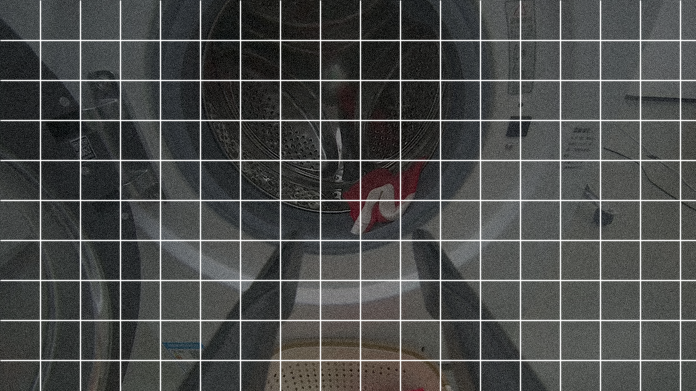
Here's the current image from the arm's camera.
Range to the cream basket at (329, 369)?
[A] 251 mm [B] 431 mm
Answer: B
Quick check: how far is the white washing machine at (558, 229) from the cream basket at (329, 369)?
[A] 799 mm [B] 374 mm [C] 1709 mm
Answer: B
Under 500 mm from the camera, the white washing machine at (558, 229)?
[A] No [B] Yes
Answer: B
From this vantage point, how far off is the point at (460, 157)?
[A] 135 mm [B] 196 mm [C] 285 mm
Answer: C
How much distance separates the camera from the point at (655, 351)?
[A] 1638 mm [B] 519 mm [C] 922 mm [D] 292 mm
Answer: B
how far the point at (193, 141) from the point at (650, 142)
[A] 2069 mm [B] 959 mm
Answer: A
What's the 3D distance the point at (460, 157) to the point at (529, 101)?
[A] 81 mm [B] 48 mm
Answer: A
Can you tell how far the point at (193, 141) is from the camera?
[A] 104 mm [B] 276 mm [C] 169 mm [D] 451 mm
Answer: B
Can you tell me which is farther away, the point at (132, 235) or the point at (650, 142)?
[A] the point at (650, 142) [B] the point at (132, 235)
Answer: A
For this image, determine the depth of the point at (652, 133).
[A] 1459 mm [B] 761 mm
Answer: A
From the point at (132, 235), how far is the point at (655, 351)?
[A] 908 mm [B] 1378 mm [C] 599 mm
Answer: A
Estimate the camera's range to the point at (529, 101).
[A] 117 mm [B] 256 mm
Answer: B
